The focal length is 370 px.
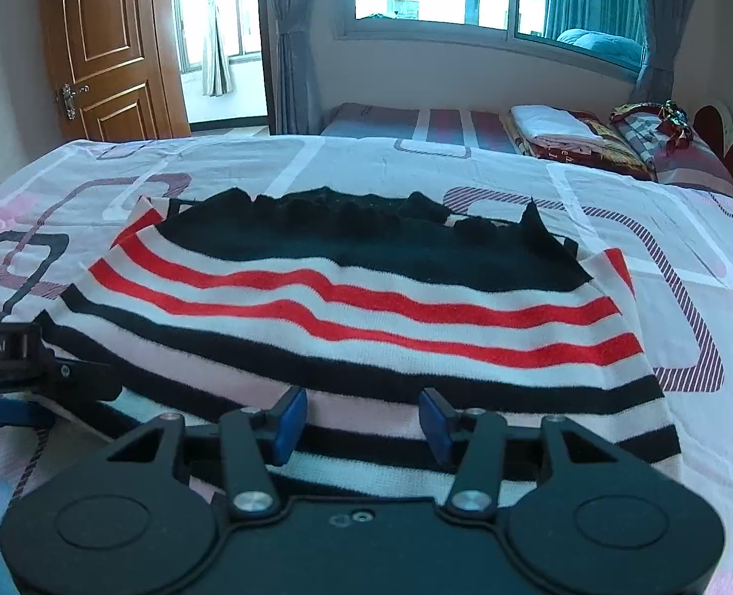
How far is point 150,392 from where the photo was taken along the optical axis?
0.181m

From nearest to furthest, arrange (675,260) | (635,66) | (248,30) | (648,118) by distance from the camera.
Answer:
(675,260), (648,118), (635,66), (248,30)

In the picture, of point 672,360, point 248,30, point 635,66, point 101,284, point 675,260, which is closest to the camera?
point 672,360

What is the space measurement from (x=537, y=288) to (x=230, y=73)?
3795 mm

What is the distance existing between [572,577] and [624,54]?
8.323ft

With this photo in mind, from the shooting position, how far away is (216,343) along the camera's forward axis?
196 mm

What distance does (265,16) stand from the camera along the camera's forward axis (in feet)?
4.789

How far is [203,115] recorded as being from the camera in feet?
10.511

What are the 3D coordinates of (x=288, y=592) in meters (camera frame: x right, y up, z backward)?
(-0.010, -0.039, -0.037)

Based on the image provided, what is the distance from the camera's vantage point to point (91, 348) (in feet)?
0.637

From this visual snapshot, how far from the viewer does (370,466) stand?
0.162 m

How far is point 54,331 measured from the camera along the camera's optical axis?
206 millimetres

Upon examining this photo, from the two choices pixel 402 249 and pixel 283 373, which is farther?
pixel 402 249

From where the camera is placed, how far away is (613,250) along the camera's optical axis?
27.3cm

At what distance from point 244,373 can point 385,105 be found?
188.5 centimetres

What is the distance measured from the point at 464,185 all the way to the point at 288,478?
1.187 ft

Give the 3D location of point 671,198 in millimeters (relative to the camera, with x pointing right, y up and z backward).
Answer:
(481, 160, -420)

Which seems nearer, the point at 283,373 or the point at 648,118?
the point at 283,373

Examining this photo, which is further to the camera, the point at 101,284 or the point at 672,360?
the point at 101,284

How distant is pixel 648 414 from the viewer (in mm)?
163

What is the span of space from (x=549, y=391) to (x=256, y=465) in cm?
16.7

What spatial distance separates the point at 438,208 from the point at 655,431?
0.267 metres

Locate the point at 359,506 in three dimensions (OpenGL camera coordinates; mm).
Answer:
(-1, -36, -56)
